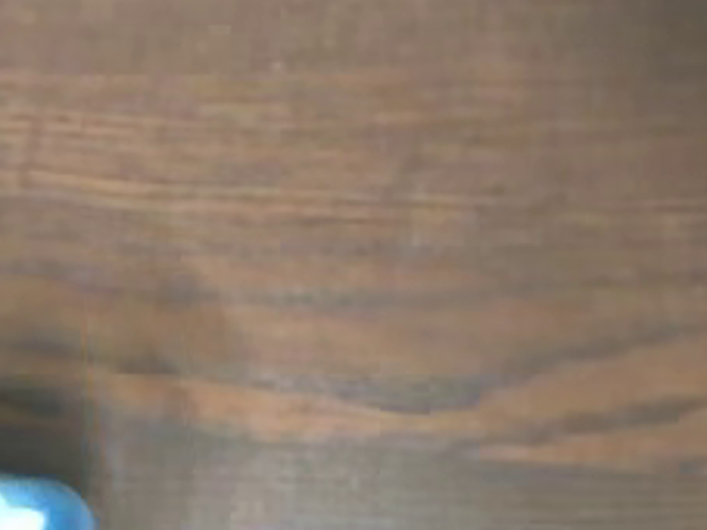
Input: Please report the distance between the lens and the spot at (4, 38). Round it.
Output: About 39 cm from the camera.
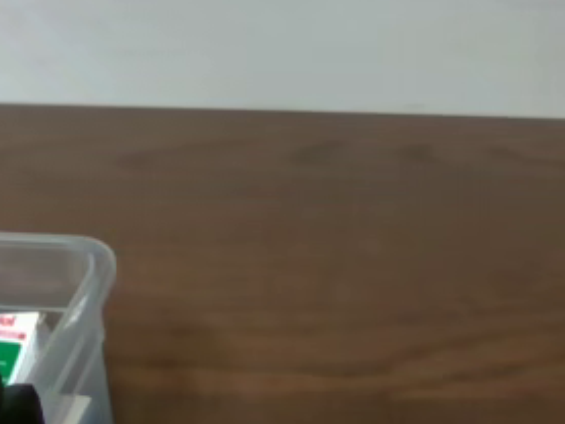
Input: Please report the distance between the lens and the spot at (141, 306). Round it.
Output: About 38 cm from the camera.
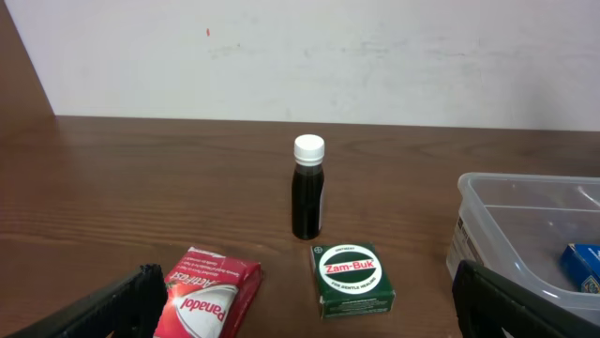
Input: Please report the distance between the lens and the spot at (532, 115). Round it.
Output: About 58 cm from the camera.
